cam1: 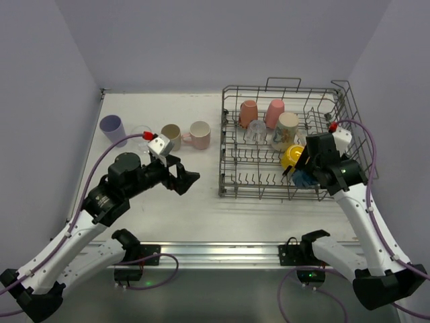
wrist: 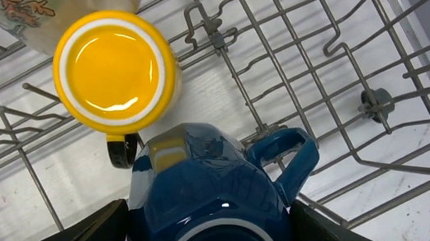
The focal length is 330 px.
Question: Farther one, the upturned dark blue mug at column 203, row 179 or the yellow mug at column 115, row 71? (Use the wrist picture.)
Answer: the yellow mug

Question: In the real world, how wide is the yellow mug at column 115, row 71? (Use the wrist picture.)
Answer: approximately 7.9 cm

